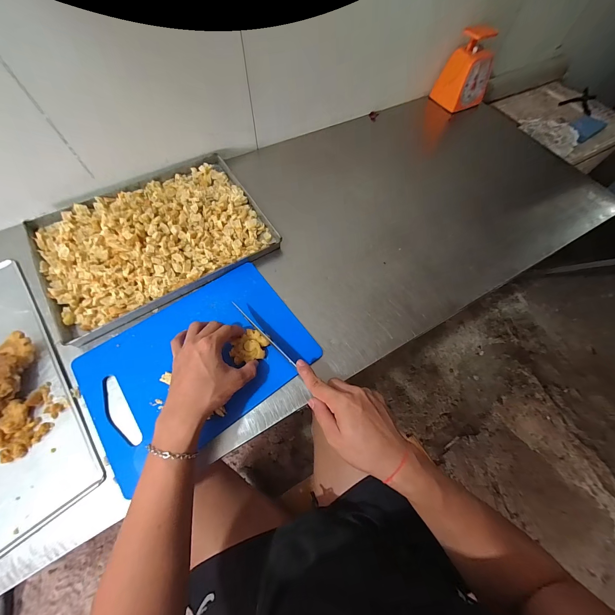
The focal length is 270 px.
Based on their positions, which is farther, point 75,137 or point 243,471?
point 243,471

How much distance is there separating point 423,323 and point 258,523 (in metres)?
0.488

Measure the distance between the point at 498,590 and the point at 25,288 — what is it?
0.830 metres

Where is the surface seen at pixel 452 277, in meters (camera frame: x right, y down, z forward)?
(0.297, -0.060, 0.548)

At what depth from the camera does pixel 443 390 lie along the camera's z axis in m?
1.237

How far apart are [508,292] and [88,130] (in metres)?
1.813

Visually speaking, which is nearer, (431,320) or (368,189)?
(431,320)

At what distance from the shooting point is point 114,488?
0.364m

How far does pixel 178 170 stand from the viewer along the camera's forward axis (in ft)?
1.977

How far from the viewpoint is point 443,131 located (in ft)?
2.612

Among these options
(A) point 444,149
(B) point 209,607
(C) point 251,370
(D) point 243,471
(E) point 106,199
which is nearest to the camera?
(C) point 251,370

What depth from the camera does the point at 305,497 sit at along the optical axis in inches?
24.21

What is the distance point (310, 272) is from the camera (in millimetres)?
533

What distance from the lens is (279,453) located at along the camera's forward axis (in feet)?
3.499

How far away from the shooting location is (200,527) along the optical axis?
490 millimetres

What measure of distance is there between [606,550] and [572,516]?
0.134 meters

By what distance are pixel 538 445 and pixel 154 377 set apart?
5.010 feet

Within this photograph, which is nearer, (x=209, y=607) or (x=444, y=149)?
(x=209, y=607)

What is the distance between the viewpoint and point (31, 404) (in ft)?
1.303

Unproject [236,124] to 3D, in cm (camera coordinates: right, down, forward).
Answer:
(-16.6, -42.6, 62.1)

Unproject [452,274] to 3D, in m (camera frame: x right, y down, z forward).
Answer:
(0.299, -0.068, 0.552)

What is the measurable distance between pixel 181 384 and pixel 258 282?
0.779 ft

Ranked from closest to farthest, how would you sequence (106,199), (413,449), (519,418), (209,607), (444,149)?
1. (413,449)
2. (209,607)
3. (106,199)
4. (444,149)
5. (519,418)
